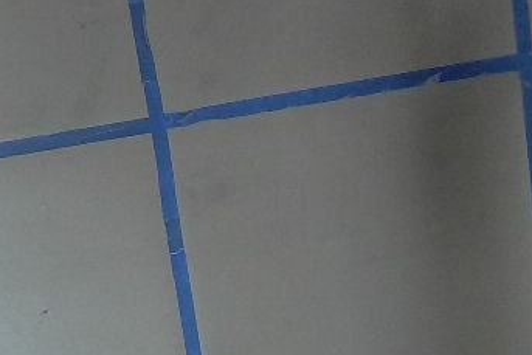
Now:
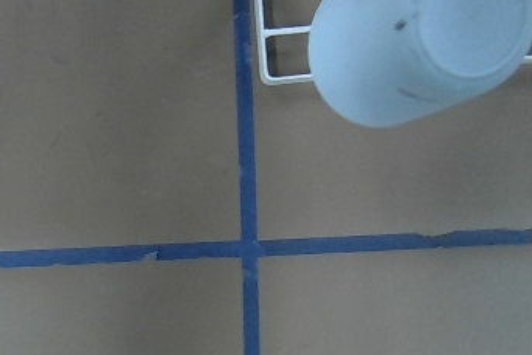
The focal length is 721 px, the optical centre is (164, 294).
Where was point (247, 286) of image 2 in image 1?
[527, 95]
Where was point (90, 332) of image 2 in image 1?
[382, 157]
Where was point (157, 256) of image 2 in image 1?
[439, 78]
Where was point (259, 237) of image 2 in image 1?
out of view
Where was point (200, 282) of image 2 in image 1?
[482, 98]
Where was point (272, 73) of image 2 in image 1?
out of view
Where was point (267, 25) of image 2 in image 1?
out of view
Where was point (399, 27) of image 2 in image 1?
out of view
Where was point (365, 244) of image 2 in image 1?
out of view
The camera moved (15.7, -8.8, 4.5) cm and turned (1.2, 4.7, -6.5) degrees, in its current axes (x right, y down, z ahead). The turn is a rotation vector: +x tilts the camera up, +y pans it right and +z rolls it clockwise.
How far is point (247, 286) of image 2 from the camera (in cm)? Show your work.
Match in image 1: (527, 95)
Lens distortion: small
Corrected for the turn = (527, 95) rotated by (-1.2, -4.7, 6.5) degrees = (472, 155)
Disparity in x = 472 − 247 = 225 px
Pixels from centre = 472 − 164 = 308 px
Depth = (focal length × move right − pixels from centre × move ahead) / disparity = (721 × 15.7 − 308 × 4.5) / 225 = (11319.7 − 1386) / 225 = 9933.7 / 225 = 44.1 cm
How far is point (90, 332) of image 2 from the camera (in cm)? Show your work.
Match in image 1: (382, 157)
Lens distortion: small
Corrected for the turn = (382, 157) rotated by (-1.2, -4.7, 6.5) degrees = (331, 197)
Disparity in x = 331 − 90 = 241 px
Pixels from centre = 331 − 164 = 167 px
Depth = (focal length × move right − pixels from centre × move ahead) / disparity = (721 × 15.7 − 167 × 4.5) / 241 = (11319.7 − 751.5) / 241 = 10568.2 / 241 = 43.9 cm
